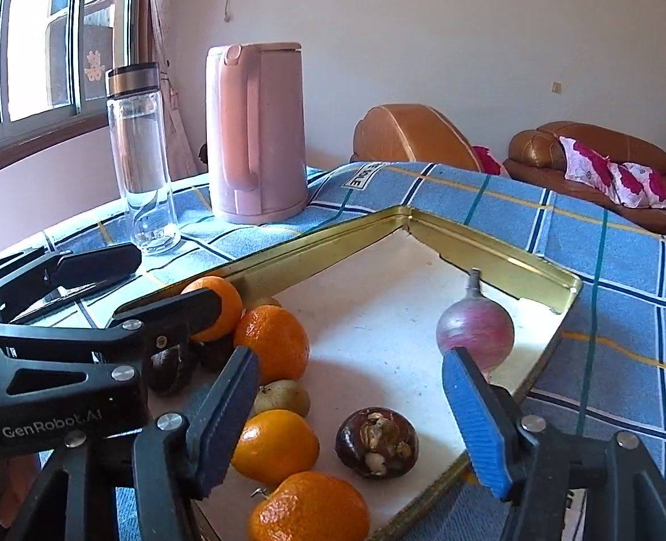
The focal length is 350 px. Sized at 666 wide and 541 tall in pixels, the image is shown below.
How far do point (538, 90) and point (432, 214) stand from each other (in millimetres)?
2648

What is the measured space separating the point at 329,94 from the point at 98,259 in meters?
2.346

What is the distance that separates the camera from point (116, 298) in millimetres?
282

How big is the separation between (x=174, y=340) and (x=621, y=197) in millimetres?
2560

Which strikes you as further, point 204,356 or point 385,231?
point 385,231

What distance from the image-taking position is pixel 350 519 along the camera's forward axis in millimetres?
96

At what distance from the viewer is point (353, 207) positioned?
0.419 meters

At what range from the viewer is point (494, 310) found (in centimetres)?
18.5

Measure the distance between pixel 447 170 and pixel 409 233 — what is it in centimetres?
13.3

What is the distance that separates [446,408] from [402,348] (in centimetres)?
5.7

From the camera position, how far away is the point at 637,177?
5.828ft

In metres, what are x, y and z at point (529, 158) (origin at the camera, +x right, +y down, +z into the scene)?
(1.363, -0.777, 2.063)

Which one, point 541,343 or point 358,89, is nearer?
point 541,343

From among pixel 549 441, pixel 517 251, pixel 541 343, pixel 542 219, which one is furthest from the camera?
pixel 542 219

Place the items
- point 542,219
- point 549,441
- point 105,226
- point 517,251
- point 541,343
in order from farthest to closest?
point 105,226 > point 542,219 > point 517,251 > point 541,343 > point 549,441

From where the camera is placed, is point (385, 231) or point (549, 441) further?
point (385, 231)

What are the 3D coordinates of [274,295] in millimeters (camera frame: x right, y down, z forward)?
(-47, 20, 278)

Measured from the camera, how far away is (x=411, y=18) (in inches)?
73.84

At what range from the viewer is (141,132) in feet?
1.012

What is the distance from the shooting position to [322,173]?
55.6 cm

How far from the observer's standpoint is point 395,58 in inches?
80.04

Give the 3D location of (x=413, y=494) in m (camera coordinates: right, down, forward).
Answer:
(0.036, 0.106, 0.136)

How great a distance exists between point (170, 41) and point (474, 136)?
2.283 meters
